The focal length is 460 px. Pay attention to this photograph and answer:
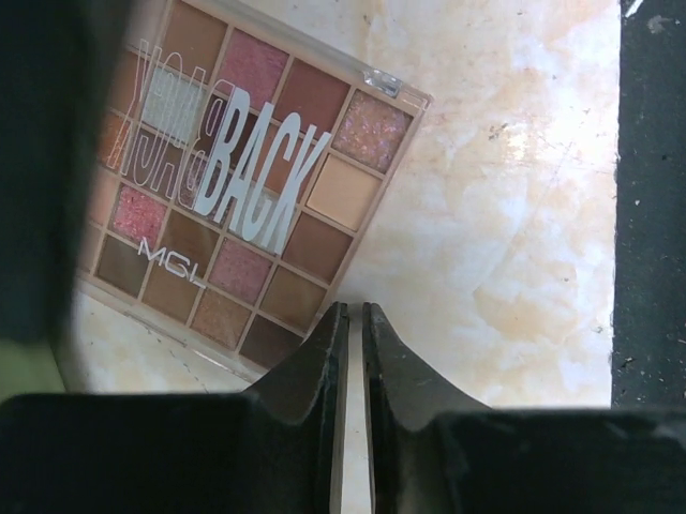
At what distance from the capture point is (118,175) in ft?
0.511

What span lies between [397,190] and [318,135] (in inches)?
1.12

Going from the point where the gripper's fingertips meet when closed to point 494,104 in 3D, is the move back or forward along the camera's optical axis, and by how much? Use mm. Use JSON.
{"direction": "back", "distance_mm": 22}

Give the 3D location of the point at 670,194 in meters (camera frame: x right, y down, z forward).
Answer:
(0.097, -0.019, 0.133)

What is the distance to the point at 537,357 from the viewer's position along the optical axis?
0.474 ft

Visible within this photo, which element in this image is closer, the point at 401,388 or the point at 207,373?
the point at 401,388

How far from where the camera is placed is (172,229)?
0.157m

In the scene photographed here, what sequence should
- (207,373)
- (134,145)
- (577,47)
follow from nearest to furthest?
1. (577,47)
2. (134,145)
3. (207,373)

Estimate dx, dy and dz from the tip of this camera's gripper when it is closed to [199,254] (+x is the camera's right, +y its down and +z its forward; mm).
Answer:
(-52, -20, 8)

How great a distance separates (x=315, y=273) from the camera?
0.150 m

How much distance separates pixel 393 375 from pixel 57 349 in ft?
0.510

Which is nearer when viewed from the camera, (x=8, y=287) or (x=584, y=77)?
(x=584, y=77)

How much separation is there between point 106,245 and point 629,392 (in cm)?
18.7

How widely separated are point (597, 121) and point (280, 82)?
90 millimetres

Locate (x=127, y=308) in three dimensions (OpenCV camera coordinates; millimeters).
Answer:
(-79, 19, 171)

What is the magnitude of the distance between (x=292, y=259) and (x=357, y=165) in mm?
37

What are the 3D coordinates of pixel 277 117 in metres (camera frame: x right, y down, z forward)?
(-0.020, -0.042, 0.140)

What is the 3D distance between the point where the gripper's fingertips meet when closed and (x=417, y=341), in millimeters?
22

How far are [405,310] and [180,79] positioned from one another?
0.329ft

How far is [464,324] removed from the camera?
146mm

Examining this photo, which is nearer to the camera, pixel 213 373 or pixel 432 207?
pixel 432 207

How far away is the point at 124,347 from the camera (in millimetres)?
177

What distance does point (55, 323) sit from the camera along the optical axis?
7.02 inches

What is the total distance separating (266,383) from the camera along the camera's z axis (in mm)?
84

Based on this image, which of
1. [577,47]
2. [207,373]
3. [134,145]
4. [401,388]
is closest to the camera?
[401,388]

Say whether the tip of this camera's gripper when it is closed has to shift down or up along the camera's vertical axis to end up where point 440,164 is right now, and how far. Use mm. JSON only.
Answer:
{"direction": "up", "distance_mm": 46}

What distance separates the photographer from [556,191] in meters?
0.130
